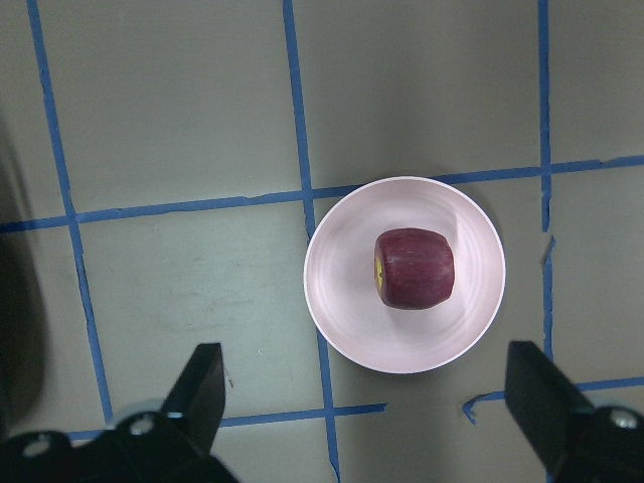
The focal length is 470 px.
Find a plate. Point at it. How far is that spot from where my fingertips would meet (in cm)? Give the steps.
Where the fingertips would meet: pixel (364, 354), depth ≈ 15.9 cm
Plate: pixel (387, 339), depth ≈ 49.2 cm
Forward = object depth − fingertip depth = 49.2 − 15.9 = 33.3 cm
Right of the fingertips ≈ 4.9 cm
Down from the fingertips ≈ 6.6 cm
Distance = √(forward² + right² + down²) = √(33.3² + 4.9² + 6.6²) = 34.3 cm
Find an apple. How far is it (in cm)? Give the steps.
Pixel: (415, 257)
Edges: (414, 228), (414, 308)
Span in pixels = 308 − 228 = 80 px
Actual span ≈ 7.1 cm
Depth = focal length × actual span / span in pixels = 470 × 7.1 / 80 = 41.7 cm
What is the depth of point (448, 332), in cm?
48.9
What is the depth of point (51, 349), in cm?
49.9
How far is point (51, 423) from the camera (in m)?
0.513
